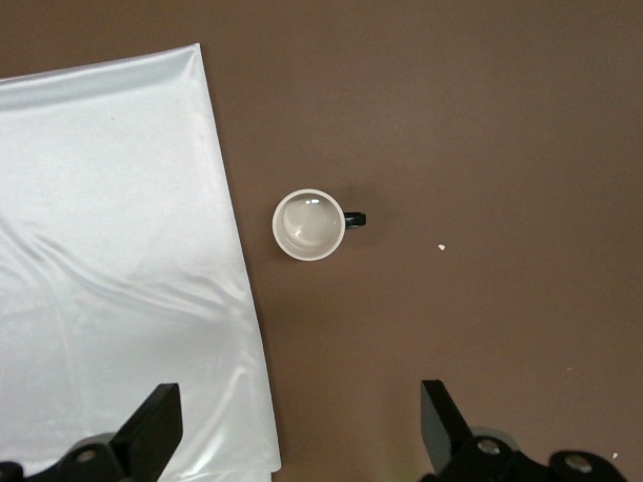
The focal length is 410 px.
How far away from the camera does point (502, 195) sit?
0.611m

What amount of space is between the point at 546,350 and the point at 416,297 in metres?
0.233

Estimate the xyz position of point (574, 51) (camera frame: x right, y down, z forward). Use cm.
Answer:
(36.8, -27.7, 57.9)

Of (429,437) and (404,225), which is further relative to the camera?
(404,225)

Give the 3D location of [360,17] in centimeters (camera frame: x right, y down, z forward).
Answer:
(5.6, -32.0, 57.6)

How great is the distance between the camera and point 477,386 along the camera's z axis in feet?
2.152

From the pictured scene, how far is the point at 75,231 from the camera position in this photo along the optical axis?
24.46 inches

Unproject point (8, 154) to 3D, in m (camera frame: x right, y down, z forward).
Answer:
(-0.463, -0.129, 0.606)

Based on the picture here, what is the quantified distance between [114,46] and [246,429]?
61.9 centimetres

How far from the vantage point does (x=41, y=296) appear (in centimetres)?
63.6

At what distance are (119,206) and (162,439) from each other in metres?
0.557

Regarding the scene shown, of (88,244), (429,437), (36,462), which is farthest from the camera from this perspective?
(36,462)

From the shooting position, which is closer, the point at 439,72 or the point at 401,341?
the point at 439,72

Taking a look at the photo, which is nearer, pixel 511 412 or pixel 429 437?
pixel 429 437

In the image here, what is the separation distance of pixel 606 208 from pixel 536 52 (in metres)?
0.260

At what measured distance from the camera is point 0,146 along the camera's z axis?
0.604 meters

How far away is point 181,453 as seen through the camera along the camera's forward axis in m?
0.673

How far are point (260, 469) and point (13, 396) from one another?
1.363ft

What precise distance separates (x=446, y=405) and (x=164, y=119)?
0.588 m

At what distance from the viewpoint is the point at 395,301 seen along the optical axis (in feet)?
2.088

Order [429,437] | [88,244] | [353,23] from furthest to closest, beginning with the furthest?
[88,244] > [353,23] > [429,437]

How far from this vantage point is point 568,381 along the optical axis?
0.653m

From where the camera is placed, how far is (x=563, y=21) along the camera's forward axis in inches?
22.57
